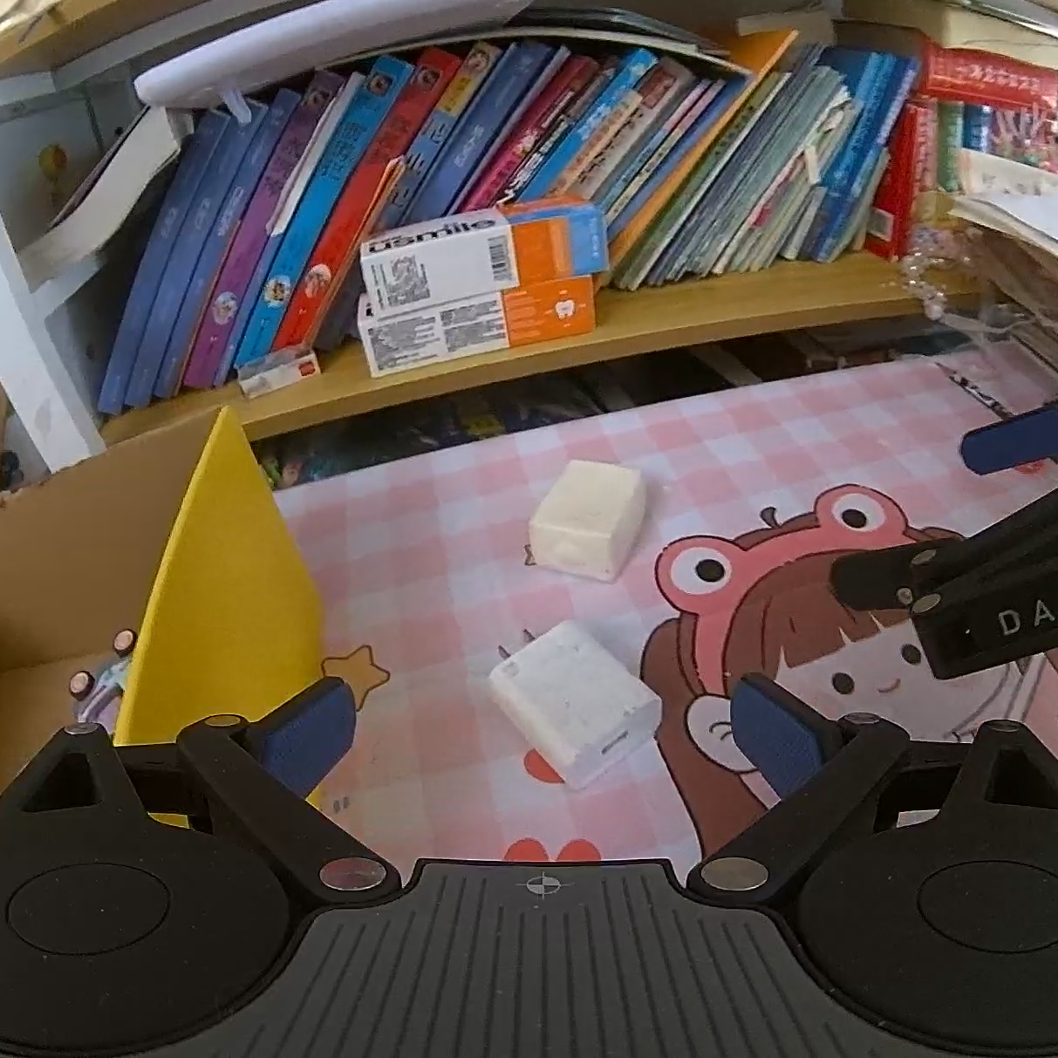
### What's the grasp width for the white charger plug located at 573,714?
roughly 5.6 centimetres

### whats closer to the camera the cream block located at 589,518 or the yellow cardboard box located at 222,570
the yellow cardboard box

### How far do you reckon the yellow cardboard box located at 222,570 is from the cream block located at 589,518?
roughly 16.0 centimetres

